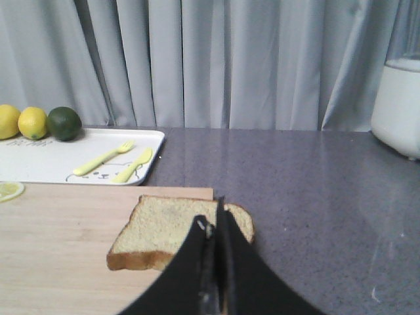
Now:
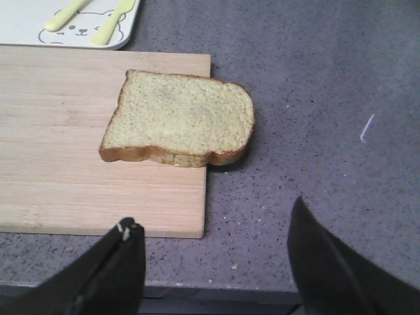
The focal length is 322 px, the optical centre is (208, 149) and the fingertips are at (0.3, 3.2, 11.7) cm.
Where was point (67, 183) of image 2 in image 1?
[70, 288]
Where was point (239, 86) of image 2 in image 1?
[239, 206]
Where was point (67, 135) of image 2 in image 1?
[77, 248]
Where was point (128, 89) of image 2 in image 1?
[140, 208]
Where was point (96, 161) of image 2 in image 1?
[101, 269]
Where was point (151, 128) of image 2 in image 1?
[157, 237]
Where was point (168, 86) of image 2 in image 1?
[175, 206]
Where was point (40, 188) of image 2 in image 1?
[42, 293]
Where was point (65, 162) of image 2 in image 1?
[71, 270]
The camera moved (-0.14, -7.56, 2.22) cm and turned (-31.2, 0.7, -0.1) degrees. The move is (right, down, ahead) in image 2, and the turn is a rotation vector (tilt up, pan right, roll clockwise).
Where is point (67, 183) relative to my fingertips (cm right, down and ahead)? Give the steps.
In image 1: (70, 288)
Lens distortion: small
Corrected for the turn = (70, 288) rotated by (31.2, -0.7, 0.1) degrees = (76, 105)
Shift in y = 105 - 183 = -78 px
Pixels from centre = 105 - 149 = -44 px
Depth = (focal length * move down - pixels from centre * move ahead) / shift = (322 * (-7.56) - (-44) * 2.22) / (-78) = (-2434.32 - (-97.68)) / (-78) = -2336.64 / (-78) = 30.0 cm
Right of the camera: about -12.9 cm
Down from the camera: about 3.1 cm
Offset = (right, down, depth) - fingertips = (-12.9, 3.1, 30.0) - (0.3, 3.2, 11.7) = (-13.2, -0.1, 18.3) cm
Would the fingertips close on that exact spot? no
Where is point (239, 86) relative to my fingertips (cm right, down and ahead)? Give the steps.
In image 1: (239, 206)
Lens distortion: small
Corrected for the turn = (239, 206) rotated by (31.2, -0.7, 0.1) degrees = (237, 24)
Shift in y = 24 - 86 = -62 px
Pixels from centre = 24 - 149 = -125 px
Depth = (focal length * move down - pixels from centre * move ahead) / shift = (322 * (-7.56) - (-125) * 2.22) / (-62) = (-2434.32 - (-277.5)) / (-62) = -2156.82 / (-62) = 34.8 cm
Right of the camera = (x - centre x) * depth / focal length = (239 - 208) * 34.8 / 322 = 3.4 cm
Down from the camera = (y - centre y) * depth / focal length = (86 - 149) * 34.8 / 322 = -6.8 cm
Offset = (right, down, depth) - fingertips = (3.4, -6.8, 34.8) - (0.3, 3.2, 11.7) = (3.1, -10.0, 23.1) cm
Would the fingertips close on that exact spot? no
